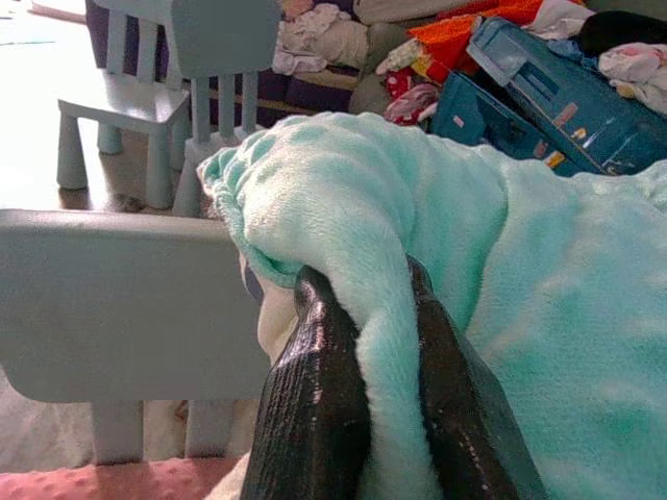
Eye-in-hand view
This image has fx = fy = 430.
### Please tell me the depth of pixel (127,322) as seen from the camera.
13.9 inches

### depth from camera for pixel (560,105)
32.5 inches

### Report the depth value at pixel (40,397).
15.0 inches

